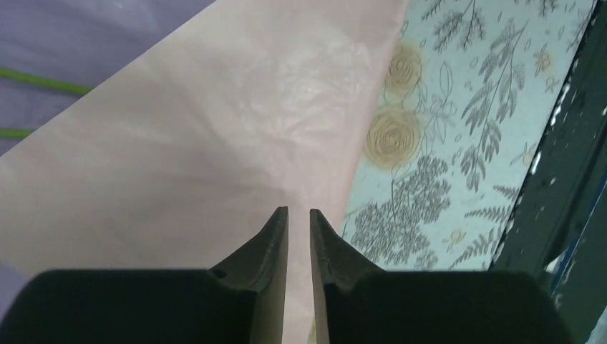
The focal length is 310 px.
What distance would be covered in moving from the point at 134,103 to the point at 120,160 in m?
0.034

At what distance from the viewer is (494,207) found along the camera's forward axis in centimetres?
22.3

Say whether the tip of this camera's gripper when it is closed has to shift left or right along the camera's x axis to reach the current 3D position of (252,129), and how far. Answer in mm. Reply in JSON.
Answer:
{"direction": "left", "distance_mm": 29}

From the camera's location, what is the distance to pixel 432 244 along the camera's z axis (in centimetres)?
22.3

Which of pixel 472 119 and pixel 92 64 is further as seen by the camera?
pixel 472 119

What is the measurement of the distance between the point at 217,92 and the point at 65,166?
9.6 centimetres

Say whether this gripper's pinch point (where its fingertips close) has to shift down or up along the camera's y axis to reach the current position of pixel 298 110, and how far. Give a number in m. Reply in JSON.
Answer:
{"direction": "up", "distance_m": 0.058}

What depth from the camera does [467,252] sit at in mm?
229

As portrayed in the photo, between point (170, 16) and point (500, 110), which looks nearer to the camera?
point (170, 16)

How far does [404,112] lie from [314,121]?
0.058m

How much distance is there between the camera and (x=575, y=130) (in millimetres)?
215

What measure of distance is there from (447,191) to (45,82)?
9.83 inches

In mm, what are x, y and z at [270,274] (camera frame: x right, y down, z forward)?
(-9, 24, 75)

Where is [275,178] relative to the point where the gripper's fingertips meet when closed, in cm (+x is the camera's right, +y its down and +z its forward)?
(-1.6, -1.6, 4.3)

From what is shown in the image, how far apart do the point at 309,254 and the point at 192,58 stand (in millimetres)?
141

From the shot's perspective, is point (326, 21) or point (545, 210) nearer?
point (326, 21)

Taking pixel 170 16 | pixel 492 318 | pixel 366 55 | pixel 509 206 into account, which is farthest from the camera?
pixel 509 206

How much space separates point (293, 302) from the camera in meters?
0.219

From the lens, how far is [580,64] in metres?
0.202

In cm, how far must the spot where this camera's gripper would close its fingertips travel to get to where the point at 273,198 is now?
5.0

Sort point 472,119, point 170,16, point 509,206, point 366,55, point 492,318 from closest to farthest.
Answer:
point 492,318 → point 170,16 → point 366,55 → point 472,119 → point 509,206

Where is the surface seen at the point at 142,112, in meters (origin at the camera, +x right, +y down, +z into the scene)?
(-0.090, -0.035, 0.170)

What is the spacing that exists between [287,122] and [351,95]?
42 mm

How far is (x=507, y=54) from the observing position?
0.194m

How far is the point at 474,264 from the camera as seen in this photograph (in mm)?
234

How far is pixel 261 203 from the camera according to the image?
0.640ft

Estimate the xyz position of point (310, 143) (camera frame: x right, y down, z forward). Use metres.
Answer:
(0.003, -0.019, 0.191)
